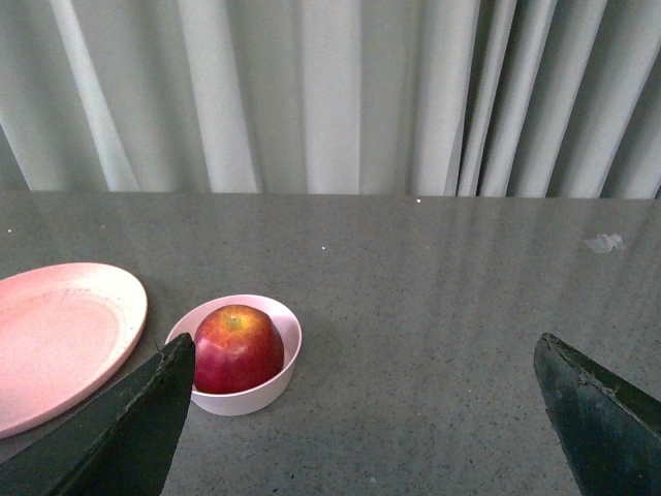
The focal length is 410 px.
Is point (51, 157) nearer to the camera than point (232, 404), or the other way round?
Point (232, 404)

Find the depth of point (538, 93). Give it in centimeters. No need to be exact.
Around 61cm

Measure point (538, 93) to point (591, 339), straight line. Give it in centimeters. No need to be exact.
Around 38cm

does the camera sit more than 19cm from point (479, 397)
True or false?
True

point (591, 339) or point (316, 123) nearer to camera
Point (591, 339)

